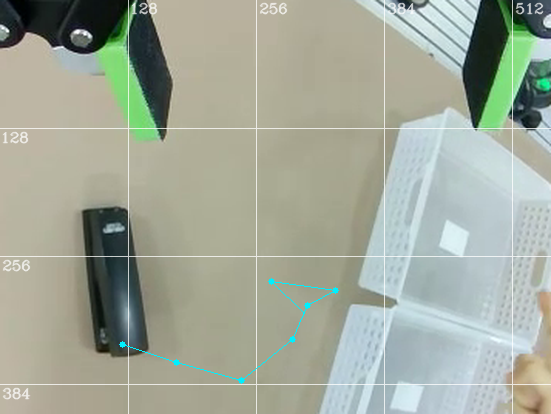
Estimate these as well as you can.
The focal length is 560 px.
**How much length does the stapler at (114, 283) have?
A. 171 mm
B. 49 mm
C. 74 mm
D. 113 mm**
D.

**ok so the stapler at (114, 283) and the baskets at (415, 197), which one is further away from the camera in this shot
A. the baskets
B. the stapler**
A.

